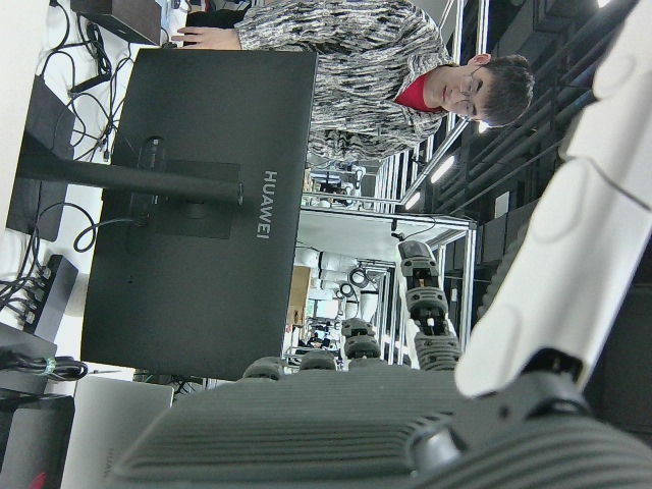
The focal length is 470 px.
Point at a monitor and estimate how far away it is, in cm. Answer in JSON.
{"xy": [188, 284], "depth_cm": 71.2}
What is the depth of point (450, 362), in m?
0.19
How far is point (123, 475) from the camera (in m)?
0.08
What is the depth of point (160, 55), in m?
0.80
